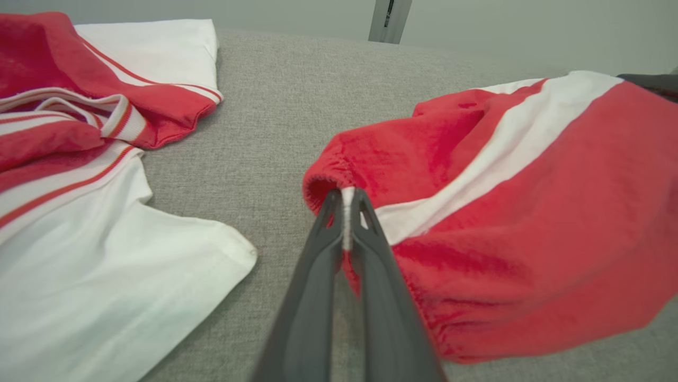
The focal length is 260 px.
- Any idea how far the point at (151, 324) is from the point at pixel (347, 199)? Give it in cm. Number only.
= 8.6
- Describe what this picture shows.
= Dark gripper fingers reach toward a piece of red and white fabric on a grey surface, with more red and white fabric lying to the left.
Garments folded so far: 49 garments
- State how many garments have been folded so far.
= So far, 49 garments have been folded.
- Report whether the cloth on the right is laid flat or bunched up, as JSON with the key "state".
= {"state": "bunched up"}
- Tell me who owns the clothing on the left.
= I can't tell who owns it from the photo.
